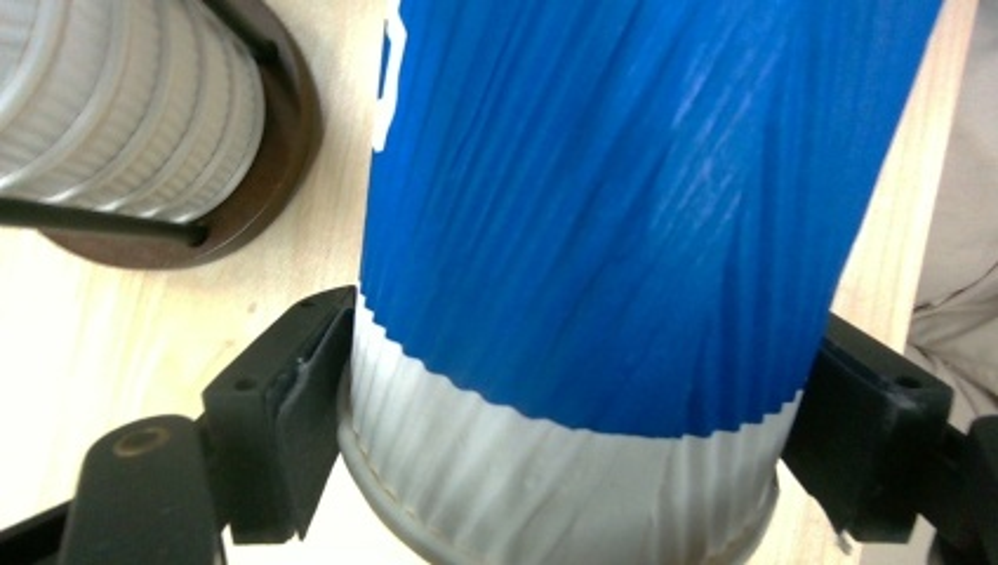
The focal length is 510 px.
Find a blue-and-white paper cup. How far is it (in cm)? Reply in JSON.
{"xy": [631, 144], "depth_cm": 4.0}
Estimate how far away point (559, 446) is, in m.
0.05
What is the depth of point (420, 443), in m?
0.06
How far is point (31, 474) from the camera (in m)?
0.18
